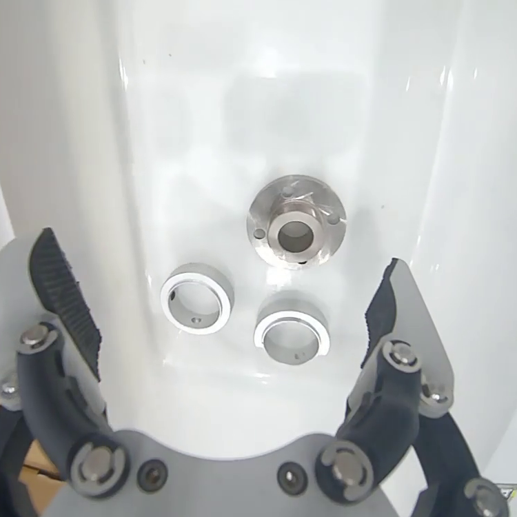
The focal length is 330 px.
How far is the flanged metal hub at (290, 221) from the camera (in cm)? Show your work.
True span ~ 5.5 cm
Endpoints: (247, 221), (345, 221)
Span in pixels = 345 - 247 = 98 px
Distance from the camera = focal length * true span / span in pixels = 330 * 5.5 / 98 = 18.5 cm
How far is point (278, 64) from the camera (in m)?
0.166
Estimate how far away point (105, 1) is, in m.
0.170
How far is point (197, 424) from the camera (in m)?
0.291
